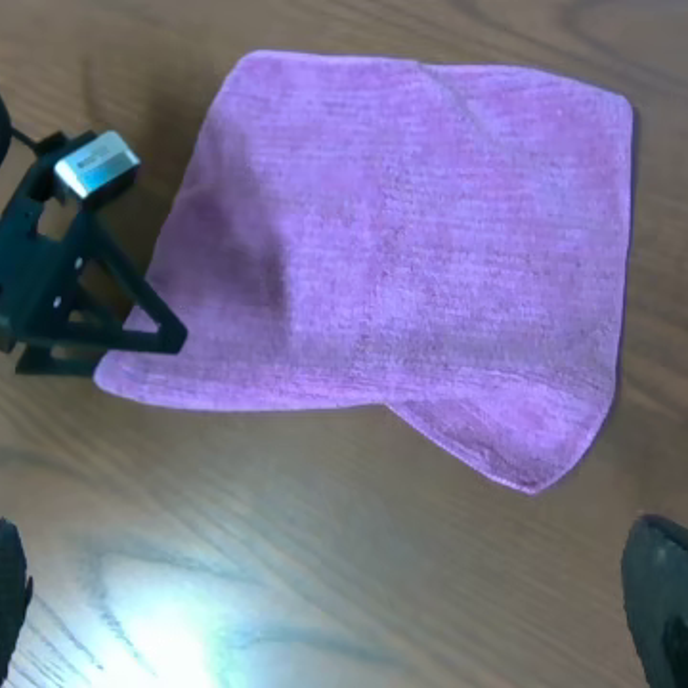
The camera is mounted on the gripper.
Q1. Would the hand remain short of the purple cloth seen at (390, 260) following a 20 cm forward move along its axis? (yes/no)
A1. yes

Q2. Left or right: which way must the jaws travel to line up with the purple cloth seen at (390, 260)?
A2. right

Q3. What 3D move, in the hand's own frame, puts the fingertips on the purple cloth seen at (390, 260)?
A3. 4.5 cm to the right, then 4.5 cm down, then 30.6 cm forward

